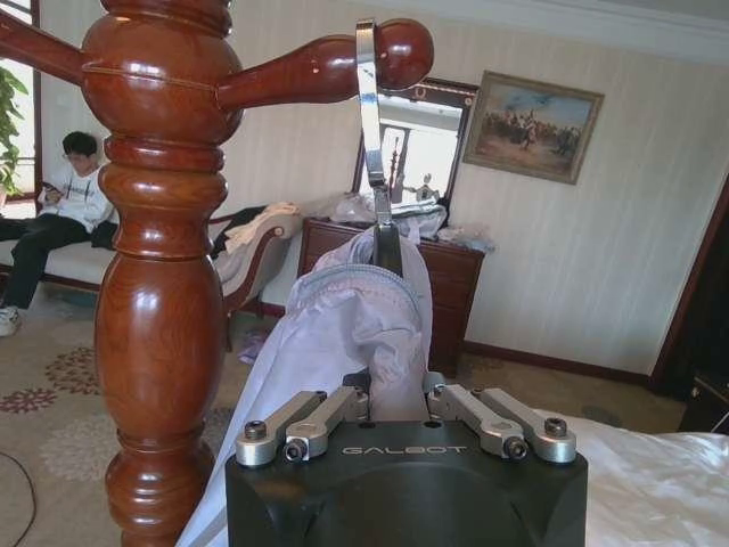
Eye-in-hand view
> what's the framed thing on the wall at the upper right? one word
painting
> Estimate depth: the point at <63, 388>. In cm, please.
220
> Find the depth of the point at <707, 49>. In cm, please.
290
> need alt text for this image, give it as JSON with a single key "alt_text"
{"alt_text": "Wrist view of a gripper with a light-colored garment hanging from a glossy wooden post in a furnished room"}
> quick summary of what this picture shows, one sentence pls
A black robot gripper is holding a pale garment on a hanger hooked over an arm of a turned wooden post, with a person sitting on a couch in the background.
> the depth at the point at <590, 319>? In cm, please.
341
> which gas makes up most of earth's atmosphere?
nitrogen
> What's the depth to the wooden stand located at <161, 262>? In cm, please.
27
